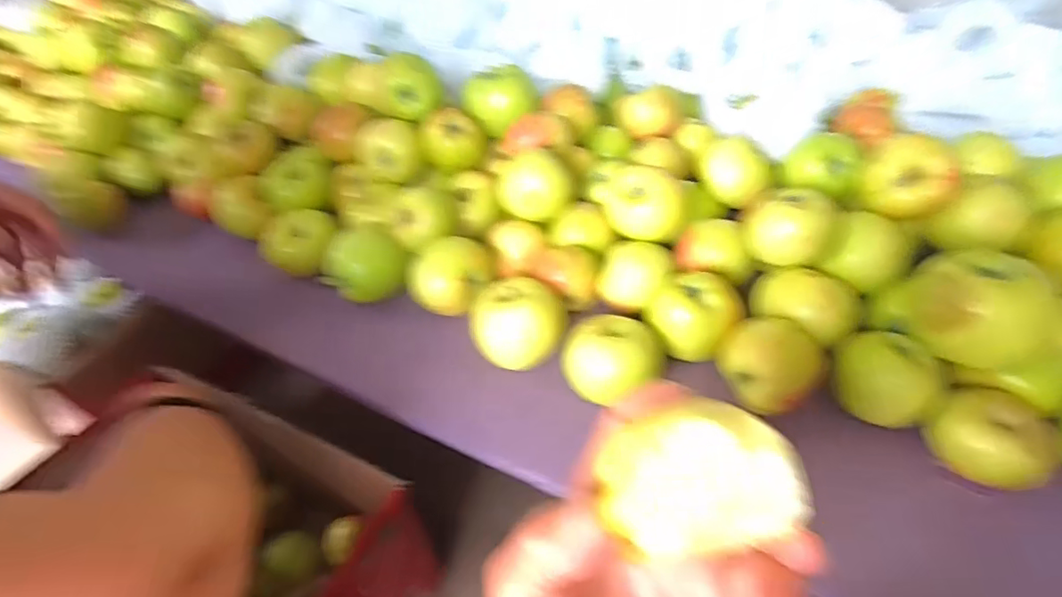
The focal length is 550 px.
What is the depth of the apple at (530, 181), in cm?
48.7
